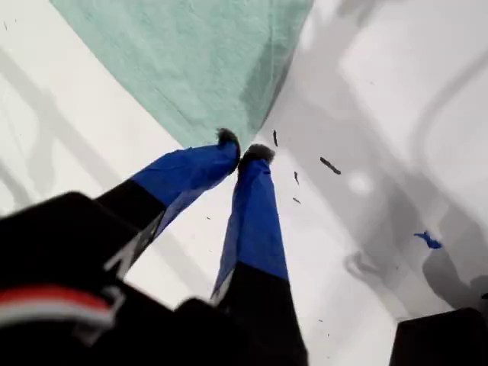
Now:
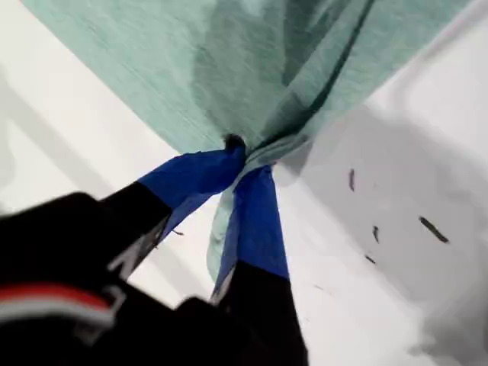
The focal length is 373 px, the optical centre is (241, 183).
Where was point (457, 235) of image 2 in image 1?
[353, 155]
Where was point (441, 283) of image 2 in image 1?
[353, 204]
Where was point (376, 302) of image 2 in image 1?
[312, 235]
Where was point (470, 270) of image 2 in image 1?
[369, 186]
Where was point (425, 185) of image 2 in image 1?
[322, 116]
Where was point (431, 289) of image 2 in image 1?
[348, 212]
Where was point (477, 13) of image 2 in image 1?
out of view
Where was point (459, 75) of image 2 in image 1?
[322, 26]
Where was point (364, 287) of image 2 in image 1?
[301, 222]
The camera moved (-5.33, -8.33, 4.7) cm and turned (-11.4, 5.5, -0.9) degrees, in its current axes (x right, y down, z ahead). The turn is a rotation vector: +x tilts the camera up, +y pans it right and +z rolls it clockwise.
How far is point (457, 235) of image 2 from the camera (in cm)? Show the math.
Match in image 1: (353, 155)
Lens distortion: small
Without the rotation = (353, 155) rotated by (11.4, -5.5, 0.9) degrees = (319, 81)
Shift in y = 81 - 235 = -154 px
Pixels from centre = 81 - 183 = -102 px
Depth = (focal length * move down - pixels from centre * move ahead) / shift = (373 * (-8.33) - (-102) * 4.7) / (-154) = (-3107.09 - (-479.4)) / (-154) = -2627.69 / (-154) = 17.1 cm
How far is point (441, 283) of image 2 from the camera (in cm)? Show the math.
Match in image 1: (353, 204)
Lens distortion: small
Without the rotation = (353, 204) rotated by (11.4, -5.5, 0.9) degrees = (316, 131)
Shift in y = 131 - 283 = -152 px
Pixels from centre = 131 - 183 = -52 px
Depth = (focal length * move down - pixels from centre * move ahead) / shift = (373 * (-8.33) - (-52) * 4.7) / (-152) = (-3107.09 - (-244.4)) / (-152) = -2862.69 / (-152) = 18.8 cm
